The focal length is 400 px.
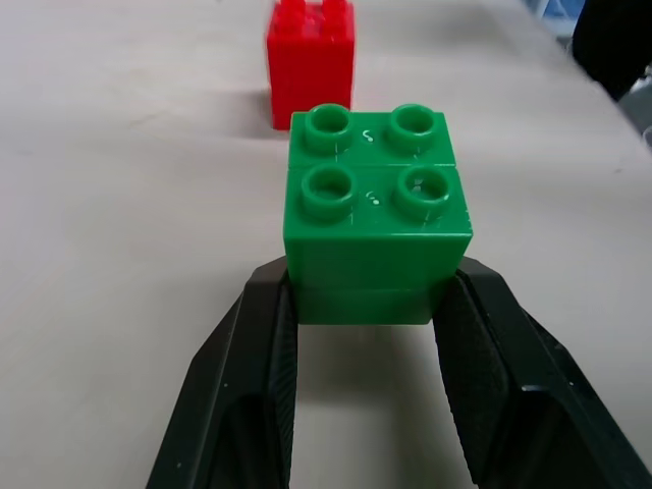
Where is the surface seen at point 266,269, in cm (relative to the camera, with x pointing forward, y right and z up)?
(8.9, -1.3, -0.6)

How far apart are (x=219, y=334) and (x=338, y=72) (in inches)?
4.04

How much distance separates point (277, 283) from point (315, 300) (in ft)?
0.036

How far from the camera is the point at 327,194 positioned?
7.8 cm

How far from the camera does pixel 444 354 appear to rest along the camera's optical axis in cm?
9.1

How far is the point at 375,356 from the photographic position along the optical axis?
0.303 ft

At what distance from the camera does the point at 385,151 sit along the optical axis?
0.272 ft

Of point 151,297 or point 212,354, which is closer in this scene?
point 212,354

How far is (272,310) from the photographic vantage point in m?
0.074

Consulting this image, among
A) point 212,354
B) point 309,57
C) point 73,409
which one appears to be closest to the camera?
point 212,354

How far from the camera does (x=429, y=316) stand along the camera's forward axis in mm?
95

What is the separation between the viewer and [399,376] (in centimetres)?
9.0

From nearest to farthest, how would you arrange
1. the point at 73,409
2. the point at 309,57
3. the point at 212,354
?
the point at 212,354 → the point at 73,409 → the point at 309,57

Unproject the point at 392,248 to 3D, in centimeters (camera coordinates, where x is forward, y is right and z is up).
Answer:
(7.4, 1.2, -0.1)

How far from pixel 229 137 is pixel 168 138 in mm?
23

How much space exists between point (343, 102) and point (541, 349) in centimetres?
11.2

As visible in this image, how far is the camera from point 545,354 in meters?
0.062

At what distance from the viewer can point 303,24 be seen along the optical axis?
0.134 metres

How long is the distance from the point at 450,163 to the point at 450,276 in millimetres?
23

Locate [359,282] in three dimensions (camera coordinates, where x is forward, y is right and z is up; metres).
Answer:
(0.083, 0.007, -0.008)

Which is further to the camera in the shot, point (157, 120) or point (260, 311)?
point (157, 120)

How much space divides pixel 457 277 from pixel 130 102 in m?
0.149

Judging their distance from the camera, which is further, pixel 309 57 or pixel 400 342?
pixel 309 57
